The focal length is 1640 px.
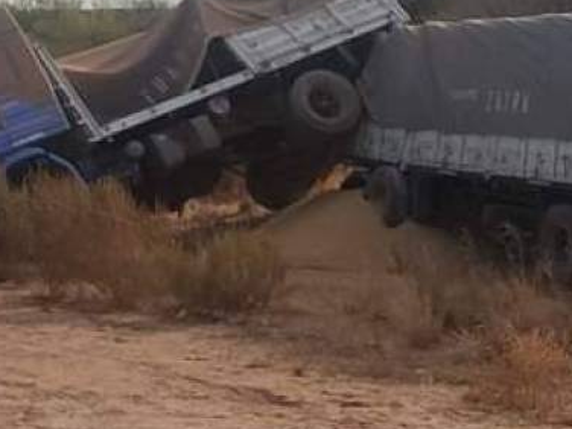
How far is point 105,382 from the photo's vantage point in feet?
35.3

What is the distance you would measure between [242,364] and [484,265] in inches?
243

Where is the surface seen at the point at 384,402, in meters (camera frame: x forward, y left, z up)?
(10.15, -0.61, -1.16)

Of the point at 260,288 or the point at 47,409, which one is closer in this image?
the point at 47,409

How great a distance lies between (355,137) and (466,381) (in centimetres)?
1145

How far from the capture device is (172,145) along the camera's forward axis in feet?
69.6

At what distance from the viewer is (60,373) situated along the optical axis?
11.2 m

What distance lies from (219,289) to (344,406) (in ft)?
15.4

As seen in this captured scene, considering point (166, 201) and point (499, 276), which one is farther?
point (166, 201)

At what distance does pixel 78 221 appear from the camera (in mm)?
16559

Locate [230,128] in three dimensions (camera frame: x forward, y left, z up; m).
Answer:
(22.09, 0.75, 1.16)

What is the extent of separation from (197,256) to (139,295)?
718 millimetres

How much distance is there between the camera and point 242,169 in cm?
2409

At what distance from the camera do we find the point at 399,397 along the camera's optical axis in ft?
34.0

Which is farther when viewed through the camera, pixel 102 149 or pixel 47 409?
pixel 102 149

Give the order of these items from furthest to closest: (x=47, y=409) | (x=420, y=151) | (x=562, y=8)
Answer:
(x=562, y=8) → (x=420, y=151) → (x=47, y=409)

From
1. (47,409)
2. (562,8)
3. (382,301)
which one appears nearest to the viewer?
(47,409)

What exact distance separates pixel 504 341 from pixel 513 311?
169cm

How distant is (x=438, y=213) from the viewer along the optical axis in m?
20.2

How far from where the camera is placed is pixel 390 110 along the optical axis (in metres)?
21.4

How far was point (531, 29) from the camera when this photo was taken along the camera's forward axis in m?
18.0

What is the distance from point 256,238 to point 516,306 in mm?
3595

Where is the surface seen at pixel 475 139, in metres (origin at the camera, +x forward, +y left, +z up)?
(18.89, -2.19, 0.87)
